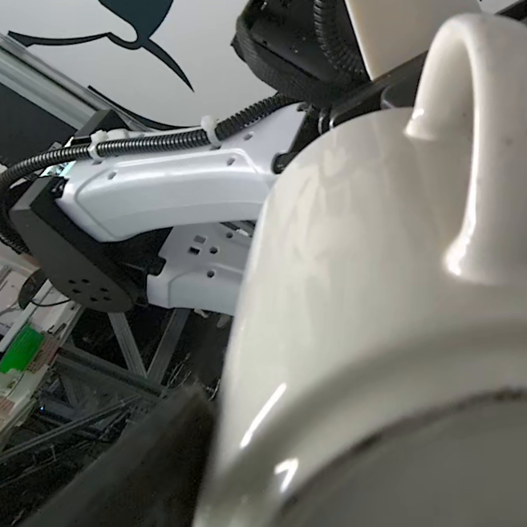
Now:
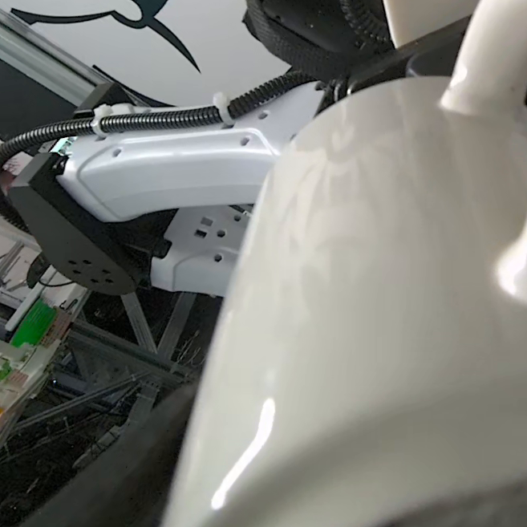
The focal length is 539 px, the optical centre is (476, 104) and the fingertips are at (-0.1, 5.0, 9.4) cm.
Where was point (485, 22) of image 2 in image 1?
[435, 65]
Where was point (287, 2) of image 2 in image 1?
[274, 29]
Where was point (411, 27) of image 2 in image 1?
[381, 61]
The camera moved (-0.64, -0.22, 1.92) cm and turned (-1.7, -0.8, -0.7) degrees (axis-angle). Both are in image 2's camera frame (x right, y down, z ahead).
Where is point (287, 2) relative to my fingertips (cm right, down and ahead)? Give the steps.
Same point in image 1: (274, 29)
Lens distortion: small
With the camera's turn undone = (274, 29) rotated by (1.7, 0.8, 0.7) degrees = (283, 11)
Parallax in y = 11 − 2 = 9 px, too small to triangulate
Estimated depth ≈ 23.4 cm
Right of the camera ≈ -8.2 cm
Down from the camera ≈ -4.2 cm
From the fingertips = (right, down, depth) − fingertips = (-8.2, -4.2, 23.4) − (-0.1, 5.0, 9.4) = (-8.1, -9.2, 14.0) cm
Between the fingers? no
